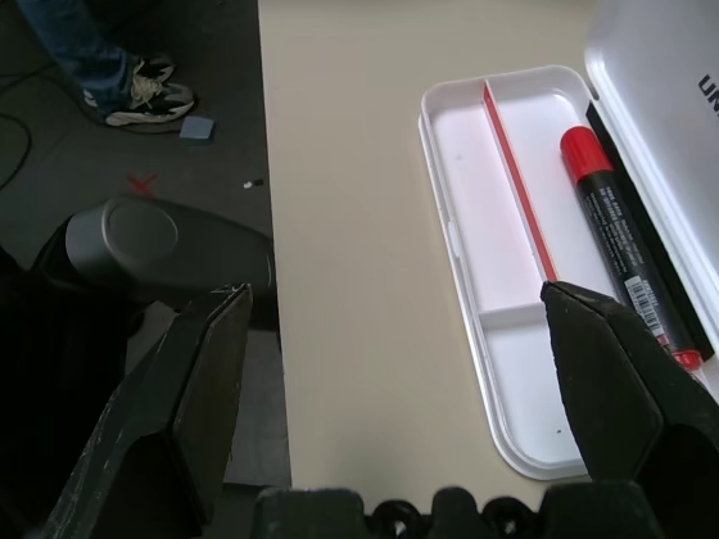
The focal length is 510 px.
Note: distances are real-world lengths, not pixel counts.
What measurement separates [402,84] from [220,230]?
0.780 feet

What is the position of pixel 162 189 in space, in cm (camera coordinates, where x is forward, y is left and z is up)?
(126.3, 49.5, 20.1)

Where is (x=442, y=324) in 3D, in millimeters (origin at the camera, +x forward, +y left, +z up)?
(218, -36, -24)

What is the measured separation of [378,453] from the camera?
19.4 centimetres

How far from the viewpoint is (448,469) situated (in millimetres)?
189

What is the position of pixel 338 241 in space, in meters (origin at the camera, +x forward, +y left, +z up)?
(0.245, 0.010, 0.013)

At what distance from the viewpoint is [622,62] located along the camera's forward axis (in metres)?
0.241

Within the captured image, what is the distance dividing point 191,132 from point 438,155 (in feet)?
3.987

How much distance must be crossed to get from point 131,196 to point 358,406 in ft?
1.005

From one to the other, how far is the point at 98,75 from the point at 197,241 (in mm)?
1093

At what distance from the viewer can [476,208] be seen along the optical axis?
0.798 feet

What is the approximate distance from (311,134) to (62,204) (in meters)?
1.235

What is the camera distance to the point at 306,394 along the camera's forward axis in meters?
0.209

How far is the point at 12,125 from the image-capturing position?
4.748 feet

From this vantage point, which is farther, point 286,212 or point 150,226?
point 150,226

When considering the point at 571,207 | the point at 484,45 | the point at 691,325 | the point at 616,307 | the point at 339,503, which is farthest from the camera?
the point at 484,45

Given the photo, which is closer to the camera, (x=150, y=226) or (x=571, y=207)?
(x=571, y=207)

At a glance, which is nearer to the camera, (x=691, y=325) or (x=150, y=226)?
(x=691, y=325)

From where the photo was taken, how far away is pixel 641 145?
231mm

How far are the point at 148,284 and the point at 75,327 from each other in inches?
2.56

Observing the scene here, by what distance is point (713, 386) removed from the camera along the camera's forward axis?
18.4cm

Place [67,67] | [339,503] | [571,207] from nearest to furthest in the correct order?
[339,503] → [571,207] → [67,67]

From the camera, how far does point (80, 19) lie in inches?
44.63
